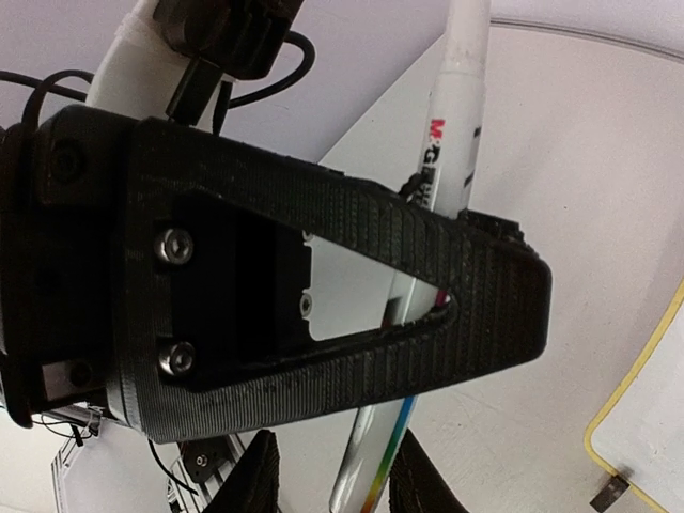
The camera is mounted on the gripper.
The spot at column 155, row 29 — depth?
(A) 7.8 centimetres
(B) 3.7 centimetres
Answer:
(A) 7.8 centimetres
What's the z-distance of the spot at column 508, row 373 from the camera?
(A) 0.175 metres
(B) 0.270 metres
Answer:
(B) 0.270 metres
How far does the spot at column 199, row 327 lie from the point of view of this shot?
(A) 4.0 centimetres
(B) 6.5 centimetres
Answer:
(B) 6.5 centimetres
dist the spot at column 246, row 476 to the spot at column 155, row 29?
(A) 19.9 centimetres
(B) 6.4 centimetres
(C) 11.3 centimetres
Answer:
(C) 11.3 centimetres
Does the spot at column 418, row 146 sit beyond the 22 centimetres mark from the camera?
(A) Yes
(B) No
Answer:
(A) Yes
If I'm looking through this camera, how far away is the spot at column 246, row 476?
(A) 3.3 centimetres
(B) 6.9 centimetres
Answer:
(B) 6.9 centimetres
